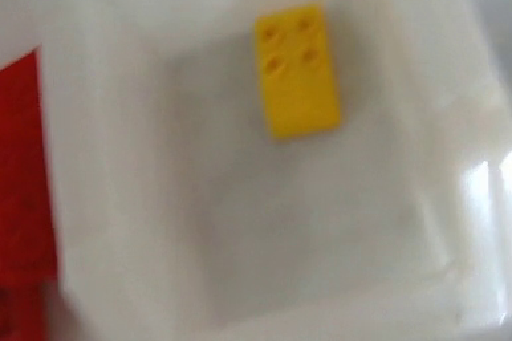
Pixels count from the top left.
(1) If the wrist camera rolled 180 degrees about its lens axis, on which side of the red lego near (x=0, y=320) would the yellow lego near (x=292, y=39) appear, right or left?
Solution: Left
(2) Looking from the camera, where would a wedge on the red lego near (x=0, y=320) stop it from drifting sideways into the yellow lego near (x=292, y=39), right or left?
Solution: Right
(3) Which has less clearance from the photo's top edge, the yellow lego near (x=292, y=39) or the red lego near (x=0, y=320)?
Solution: The yellow lego
(4) Reading the picture upward from its lower edge, which comes last, the yellow lego near (x=292, y=39) or the red lego near (x=0, y=320)?
Solution: The yellow lego
